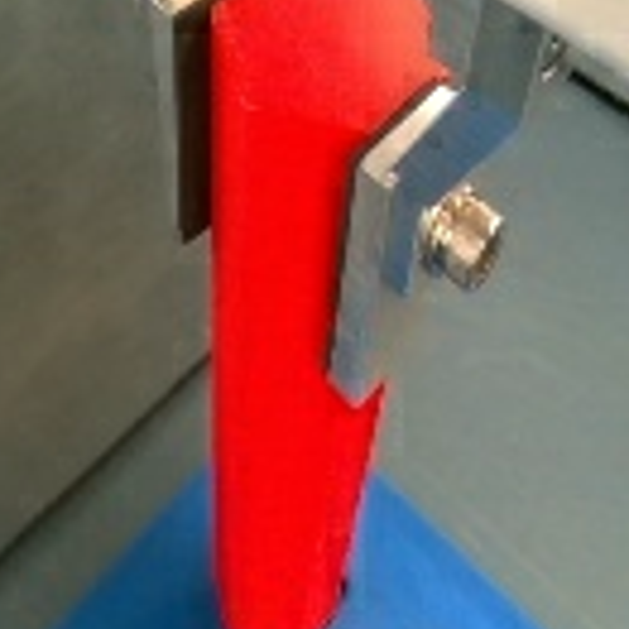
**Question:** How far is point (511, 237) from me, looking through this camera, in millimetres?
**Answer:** It's about 435 millimetres away.

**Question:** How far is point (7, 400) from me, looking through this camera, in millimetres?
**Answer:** It's about 301 millimetres away.

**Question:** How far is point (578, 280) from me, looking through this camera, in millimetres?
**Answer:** It's about 423 millimetres away.

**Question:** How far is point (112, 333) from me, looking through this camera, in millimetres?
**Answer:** It's about 337 millimetres away.

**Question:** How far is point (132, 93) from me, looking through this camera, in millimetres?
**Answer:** It's about 353 millimetres away.

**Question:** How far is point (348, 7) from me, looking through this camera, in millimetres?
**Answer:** It's about 139 millimetres away.

